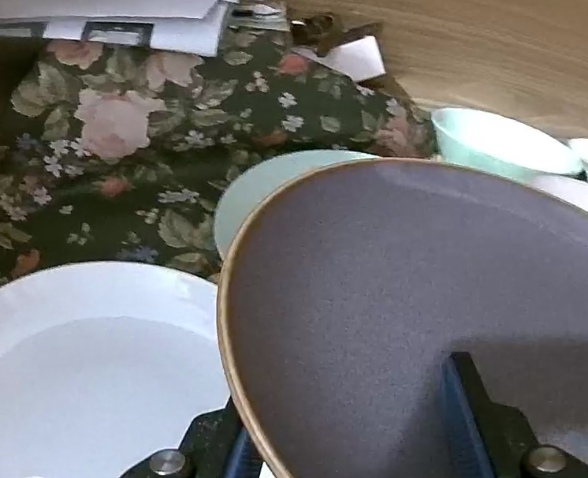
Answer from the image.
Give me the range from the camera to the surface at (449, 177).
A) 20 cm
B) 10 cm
A
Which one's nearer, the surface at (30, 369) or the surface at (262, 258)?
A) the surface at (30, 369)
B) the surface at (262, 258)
B
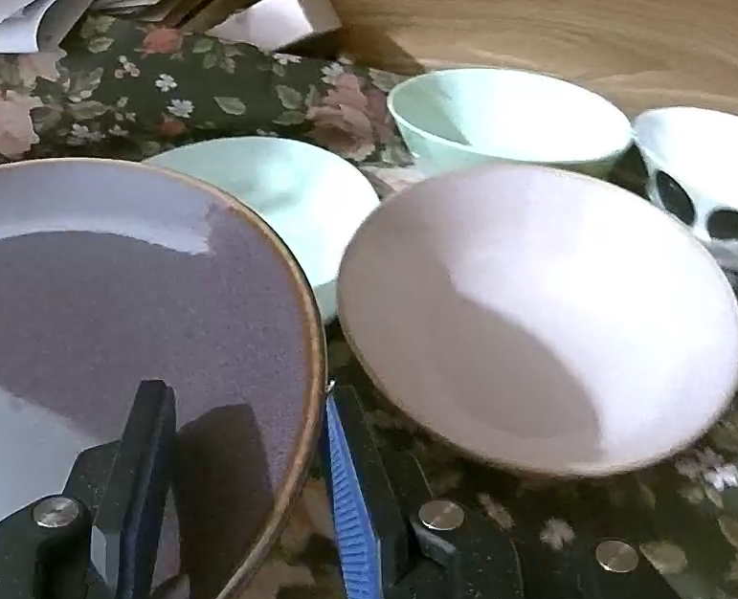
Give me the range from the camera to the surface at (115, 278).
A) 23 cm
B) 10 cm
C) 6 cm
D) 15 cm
D
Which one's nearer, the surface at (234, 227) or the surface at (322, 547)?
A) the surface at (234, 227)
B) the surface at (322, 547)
A
